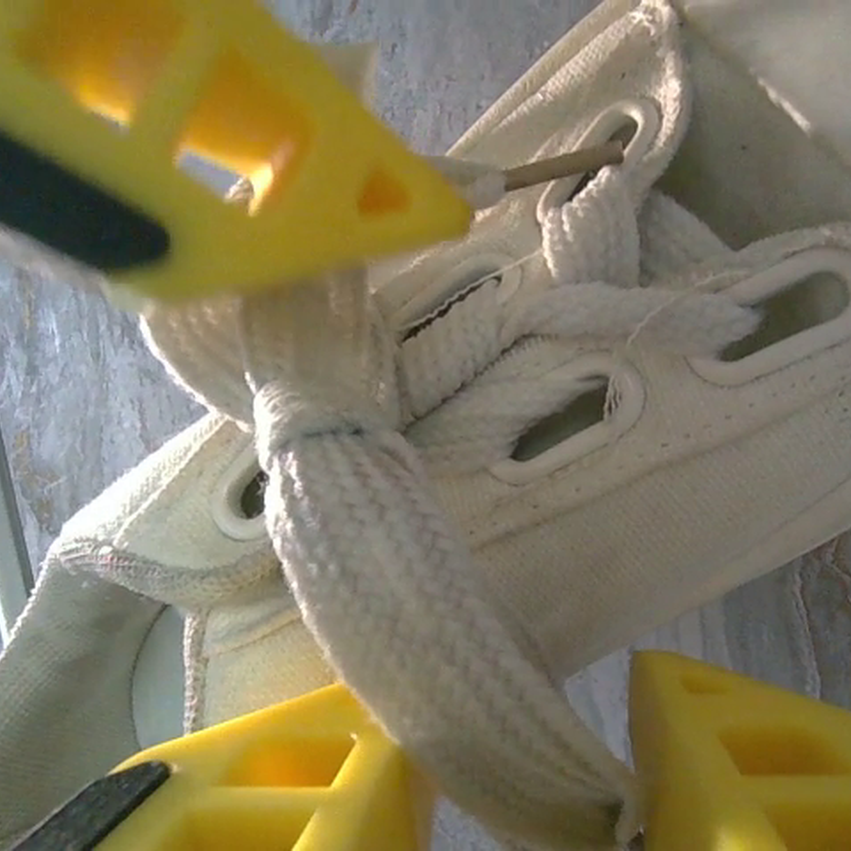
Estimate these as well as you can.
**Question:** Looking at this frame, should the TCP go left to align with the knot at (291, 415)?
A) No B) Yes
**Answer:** B

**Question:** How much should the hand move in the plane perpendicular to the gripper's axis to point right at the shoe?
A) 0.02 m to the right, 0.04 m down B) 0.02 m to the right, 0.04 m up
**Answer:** B

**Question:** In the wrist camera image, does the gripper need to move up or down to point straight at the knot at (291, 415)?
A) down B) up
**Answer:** B

